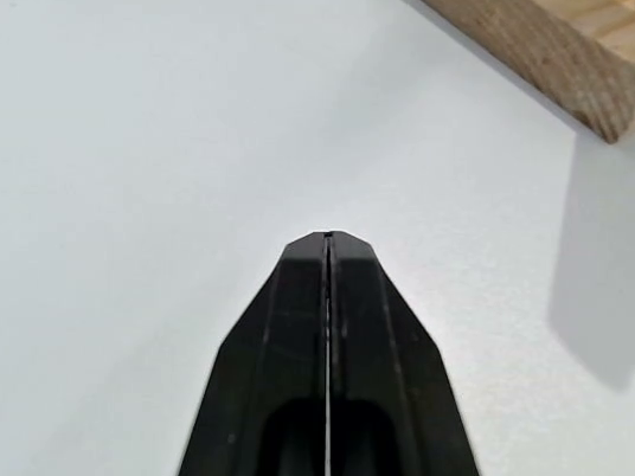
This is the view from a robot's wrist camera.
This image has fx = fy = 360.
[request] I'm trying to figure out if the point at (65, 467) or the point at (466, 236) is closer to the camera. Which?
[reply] point at (65, 467)
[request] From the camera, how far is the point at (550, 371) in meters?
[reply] 0.092
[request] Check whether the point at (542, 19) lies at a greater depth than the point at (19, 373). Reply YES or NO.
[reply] YES
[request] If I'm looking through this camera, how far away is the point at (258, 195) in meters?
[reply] 0.122
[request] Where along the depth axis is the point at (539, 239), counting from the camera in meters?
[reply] 0.109
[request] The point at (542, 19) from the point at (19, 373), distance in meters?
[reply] 0.198
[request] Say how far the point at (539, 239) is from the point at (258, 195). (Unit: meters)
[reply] 0.091
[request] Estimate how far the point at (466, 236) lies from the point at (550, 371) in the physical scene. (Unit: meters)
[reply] 0.042
